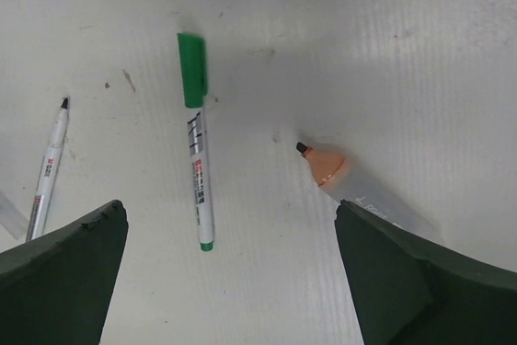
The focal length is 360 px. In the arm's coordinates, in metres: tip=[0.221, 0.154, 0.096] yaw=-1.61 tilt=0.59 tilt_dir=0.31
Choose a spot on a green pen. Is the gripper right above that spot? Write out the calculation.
Green pen: at (191, 45)
Going straight down, the gripper lands at: (260, 153)
Offset right in the image ≈ -0.039 m
Offset up in the image ≈ 0.064 m
Image right, in the arm's axes = (cos(yaw), sin(yaw)) = (cos(-1.61), sin(-1.61)) = (-0.039, -0.999)
Image up, in the arm's axes = (-sin(yaw), cos(yaw)) = (0.999, -0.039)
Move = offset right × image right + offset up × image up = -0.039 × (-0.039, -0.999) + 0.064 × (0.999, -0.039) = (0.065, 0.036) m
Target = tip + move = (0.221, 0.154) + (0.065, 0.036) = (0.286, 0.190) m
Distance to move = √(0.065² + 0.036²) = 0.074 m
Lined up (within 0.02 m)? 0.074 ≥ 0.02, so no
